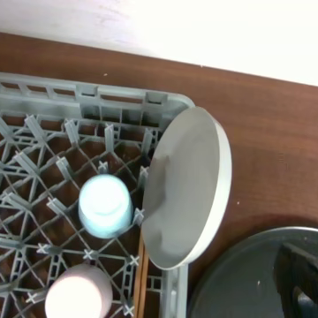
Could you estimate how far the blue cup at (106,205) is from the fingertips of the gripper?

Around 233 millimeters to the blue cup at (106,205).

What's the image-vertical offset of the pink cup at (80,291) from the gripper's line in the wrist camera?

Jog 178 millimeters down.

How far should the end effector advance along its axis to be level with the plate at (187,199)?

Roughly 207 millimeters ahead of the tips.

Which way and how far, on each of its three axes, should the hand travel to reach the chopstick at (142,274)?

Roughly 8 millimeters right, 234 millimeters down and 205 millimeters forward.

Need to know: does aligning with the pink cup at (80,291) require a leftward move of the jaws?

Yes.

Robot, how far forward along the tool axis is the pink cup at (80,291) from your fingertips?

Roughly 132 millimeters.

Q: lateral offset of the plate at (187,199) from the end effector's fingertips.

60 millimeters right to line up with the plate at (187,199).

